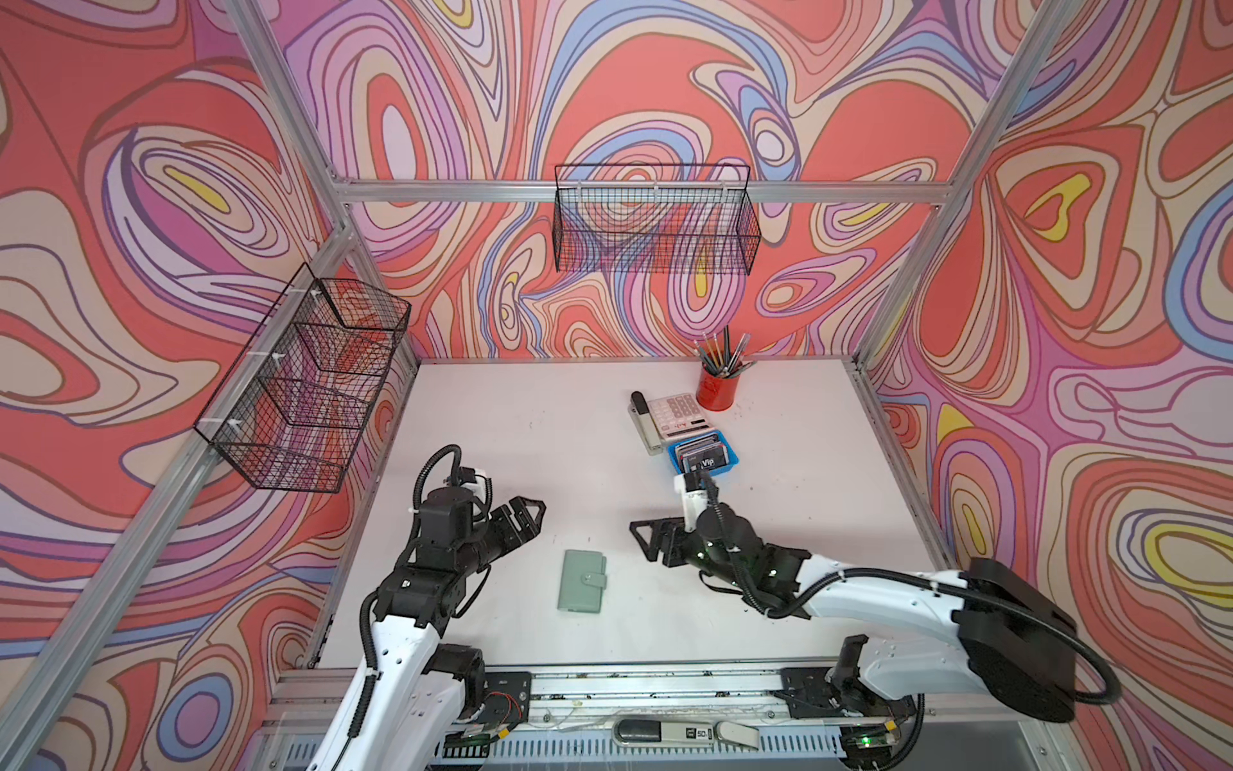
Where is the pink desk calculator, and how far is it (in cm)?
(683, 416), 110.1 cm
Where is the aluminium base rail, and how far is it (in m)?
(575, 716), 0.738 m
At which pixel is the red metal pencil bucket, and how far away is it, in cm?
(712, 390), 107.6 cm
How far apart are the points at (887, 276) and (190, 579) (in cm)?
139.1
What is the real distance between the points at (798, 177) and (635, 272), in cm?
38.9
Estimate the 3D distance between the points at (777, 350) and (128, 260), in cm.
123.4
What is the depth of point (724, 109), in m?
0.85
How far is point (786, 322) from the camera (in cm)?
120.8
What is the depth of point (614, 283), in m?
1.12
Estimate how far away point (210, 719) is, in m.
0.64
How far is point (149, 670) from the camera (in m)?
0.56
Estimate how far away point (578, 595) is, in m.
0.85
